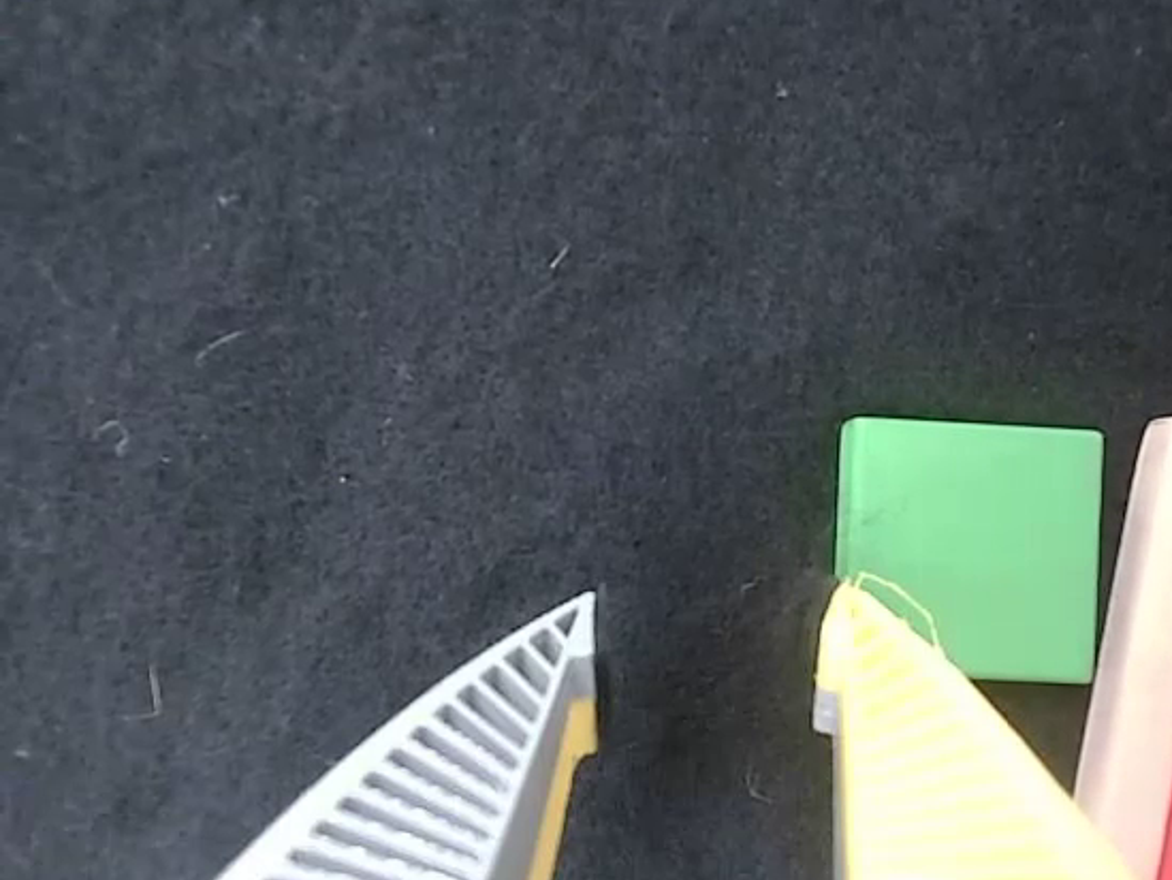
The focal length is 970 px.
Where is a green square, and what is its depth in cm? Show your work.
Pixel: (972, 543)
Opposite edges: (836, 545), (1101, 554)
Apparent span = sqrt((1101 - 836)^2 + (554 - 545)^2) = 265 px
True span ≈ 3.5 cm
Distance = focal length * true span / apparent span = 970 * 3.5 / 265 = 12.8 cm
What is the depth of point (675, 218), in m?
0.139
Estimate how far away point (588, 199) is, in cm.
13.9
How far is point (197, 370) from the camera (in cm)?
13.7
